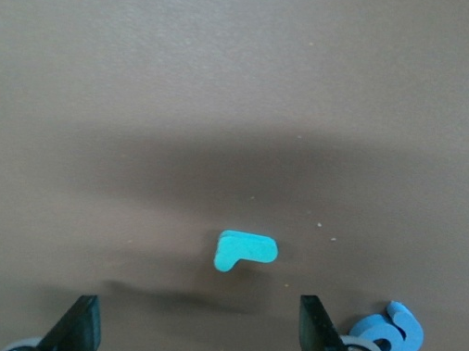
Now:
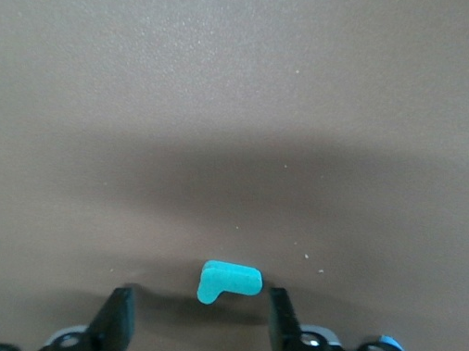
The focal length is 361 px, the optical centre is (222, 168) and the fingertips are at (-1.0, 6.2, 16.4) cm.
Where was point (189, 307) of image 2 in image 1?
[207, 274]
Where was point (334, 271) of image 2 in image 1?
[345, 241]
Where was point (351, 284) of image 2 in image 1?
[362, 254]
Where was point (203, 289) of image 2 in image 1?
[221, 257]
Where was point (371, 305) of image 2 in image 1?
[381, 272]
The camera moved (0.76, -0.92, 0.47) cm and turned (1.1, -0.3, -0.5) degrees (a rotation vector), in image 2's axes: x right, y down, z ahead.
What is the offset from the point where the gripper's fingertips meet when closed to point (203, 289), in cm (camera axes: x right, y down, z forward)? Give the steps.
In image 1: (221, 257)
Lens distortion: small
Without the rotation = (221, 257) rotated by (-1.1, 0.3, 0.5) degrees = (222, 264)
Disparity in y = 264 − 289 = -25 px
Pixels from centre = 264 − 168 = 96 px
Depth = (focal length × move down − pixels from centre × move ahead) ÷ disparity = (361 × (-0.92) − 96 × 0.47) ÷ (-25) = (-332.12 − 45.12) ÷ (-25) = -377.24 ÷ (-25) = 15.1 cm
Right of the camera = (x − centre x) × depth ÷ focal length = (203 − 222) × 15.1 ÷ 361 = -0.8 cm
Down from the camera = (y − centre y) × depth ÷ focal length = (289 − 168) × 15.1 ÷ 361 = 5.1 cm
Offset = (right, down, depth) − fingertips = (-0.8, 5.1, 15.1) − (-1.0, 6.2, 16.4) = (0.2, -1.1, -1.3) cm
Between the fingers? maybe
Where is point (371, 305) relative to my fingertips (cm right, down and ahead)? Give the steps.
In image 1: (381, 272)
Lens distortion: small
Without the rotation = (381, 272) rotated by (-1.1, 0.3, 0.5) degrees = (383, 281)
Disparity in y = 281 − 305 = -24 px
Pixels from centre = 281 − 168 = 113 px
Depth = (focal length × move down − pixels from centre × move ahead) ÷ disparity = (361 × (-0.92) − 113 × 0.47) ÷ (-24) = (-332.12 − 53.11) ÷ (-24) = -385.23 ÷ (-24) = 16.1 cm
Right of the camera = (x − centre x) × depth ÷ focal length = (371 − 222) × 16.1 ÷ 361 = 6.6 cm
Down from the camera = (y − centre y) × depth ÷ focal length = (305 − 168) × 16.1 ÷ 361 = 6.1 cm
Offset = (right, down, depth) − fingertips = (6.6, 6.1, 16.1) − (-1.0, 6.2, 16.4) = (7.6, -0.1, -0.3) cm
Between the fingers? no
